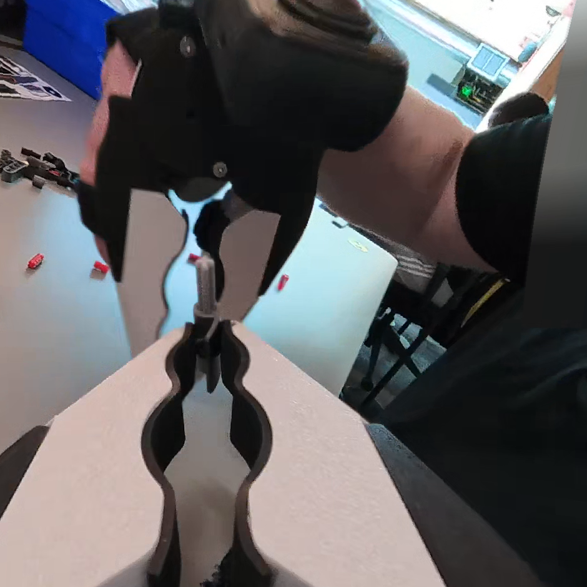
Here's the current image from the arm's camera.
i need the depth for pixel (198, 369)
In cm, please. about 14 centimetres
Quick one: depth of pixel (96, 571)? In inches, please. about 2 inches
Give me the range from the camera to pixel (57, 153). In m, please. about 0.46 metres
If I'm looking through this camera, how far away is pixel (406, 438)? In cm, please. about 29 centimetres
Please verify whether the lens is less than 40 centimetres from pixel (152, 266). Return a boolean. true
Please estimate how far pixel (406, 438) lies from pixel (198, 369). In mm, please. about 187 millimetres
